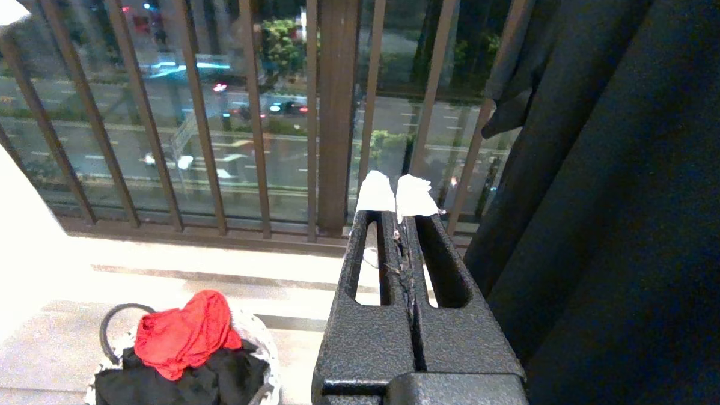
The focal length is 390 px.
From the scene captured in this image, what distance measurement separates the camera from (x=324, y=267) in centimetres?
113.0

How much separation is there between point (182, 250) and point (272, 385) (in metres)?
0.554

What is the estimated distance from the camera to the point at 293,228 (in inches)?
45.99

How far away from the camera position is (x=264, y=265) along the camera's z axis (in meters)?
1.127

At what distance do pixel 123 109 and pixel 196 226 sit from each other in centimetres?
38.9

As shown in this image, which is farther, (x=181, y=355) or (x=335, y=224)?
(x=335, y=224)

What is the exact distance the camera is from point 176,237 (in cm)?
117.0

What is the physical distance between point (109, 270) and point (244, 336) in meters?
0.597

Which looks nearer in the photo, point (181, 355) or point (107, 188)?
point (181, 355)

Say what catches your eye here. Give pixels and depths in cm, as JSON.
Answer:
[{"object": "red cloth", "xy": [182, 332], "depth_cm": 83.8}, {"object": "laundry basket", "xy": [253, 344], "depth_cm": 88.3}]

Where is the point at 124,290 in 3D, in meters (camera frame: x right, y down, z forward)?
(-0.772, 0.288, 1.255)

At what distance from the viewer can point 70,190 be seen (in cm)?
116.4

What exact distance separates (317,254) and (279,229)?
0.138m

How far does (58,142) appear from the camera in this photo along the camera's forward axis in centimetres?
104.9

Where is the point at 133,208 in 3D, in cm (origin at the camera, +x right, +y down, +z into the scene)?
(-69.4, 1.7, 117.4)

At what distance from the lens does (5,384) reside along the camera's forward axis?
107.0 centimetres

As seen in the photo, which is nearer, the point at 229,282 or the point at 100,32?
the point at 100,32

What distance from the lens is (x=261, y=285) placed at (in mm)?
1185
